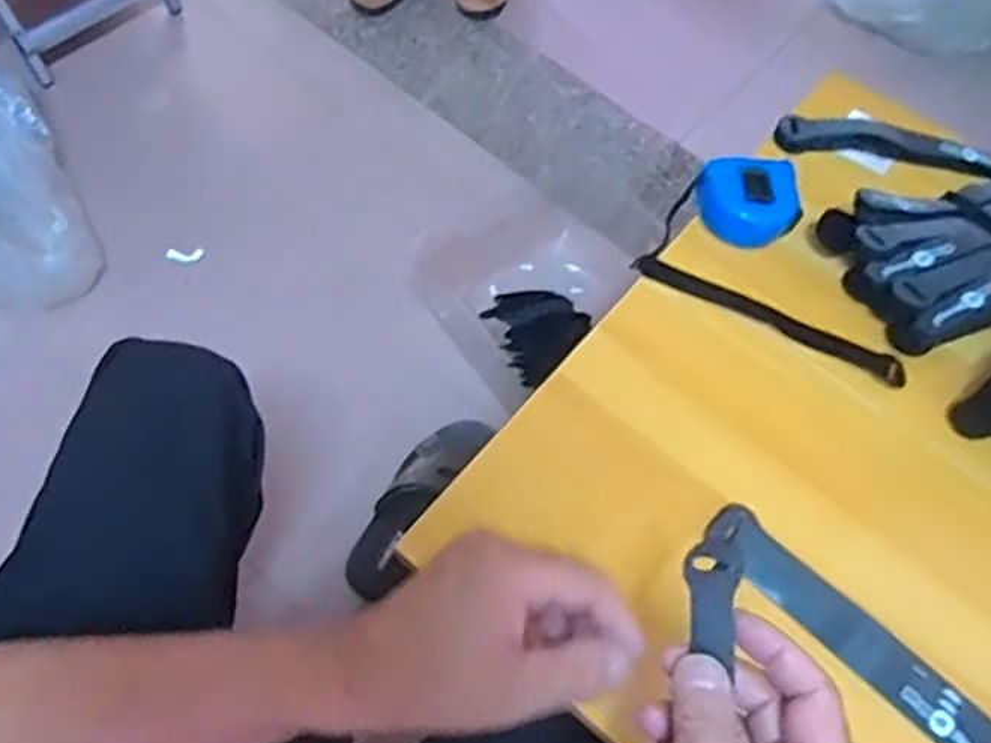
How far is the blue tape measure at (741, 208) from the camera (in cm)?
64.6
